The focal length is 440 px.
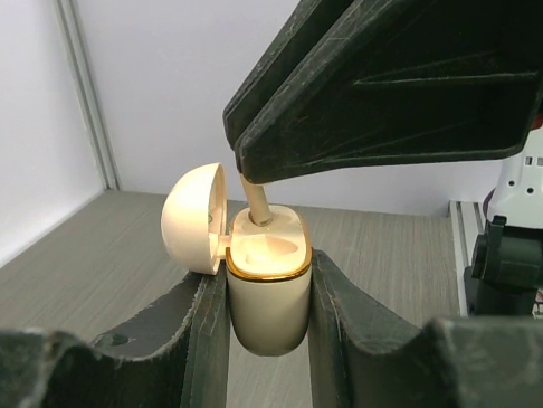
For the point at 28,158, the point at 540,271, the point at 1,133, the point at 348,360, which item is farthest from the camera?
the point at 28,158

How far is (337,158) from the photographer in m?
0.12

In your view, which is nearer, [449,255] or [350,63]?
[350,63]

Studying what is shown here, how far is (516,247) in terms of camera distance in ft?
1.43

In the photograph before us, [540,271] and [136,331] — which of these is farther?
[540,271]

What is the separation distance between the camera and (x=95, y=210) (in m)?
0.88

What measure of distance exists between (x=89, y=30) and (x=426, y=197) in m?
0.72

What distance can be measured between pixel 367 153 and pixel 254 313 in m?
0.05

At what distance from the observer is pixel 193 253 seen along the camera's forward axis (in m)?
0.11

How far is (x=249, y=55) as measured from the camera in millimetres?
777

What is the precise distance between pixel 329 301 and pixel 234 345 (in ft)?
1.51

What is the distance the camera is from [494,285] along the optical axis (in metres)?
0.47

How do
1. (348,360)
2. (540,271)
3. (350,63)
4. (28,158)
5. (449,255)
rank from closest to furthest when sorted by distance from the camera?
1. (348,360)
2. (350,63)
3. (540,271)
4. (449,255)
5. (28,158)

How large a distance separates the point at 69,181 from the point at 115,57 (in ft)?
0.87

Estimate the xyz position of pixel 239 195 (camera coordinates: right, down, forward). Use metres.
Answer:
(-0.064, -0.018, 0.890)

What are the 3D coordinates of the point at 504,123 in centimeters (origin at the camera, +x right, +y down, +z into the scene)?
(6.5, -2.2, 12.0)

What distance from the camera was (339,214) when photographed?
2.593 feet

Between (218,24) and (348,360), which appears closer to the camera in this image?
(348,360)

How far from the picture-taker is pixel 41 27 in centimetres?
79.7

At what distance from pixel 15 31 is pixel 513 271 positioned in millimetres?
832

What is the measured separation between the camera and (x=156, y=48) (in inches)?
32.41

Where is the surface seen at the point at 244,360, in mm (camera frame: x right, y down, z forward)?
(-31, 180, 506)

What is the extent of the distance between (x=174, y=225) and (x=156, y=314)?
24 millimetres
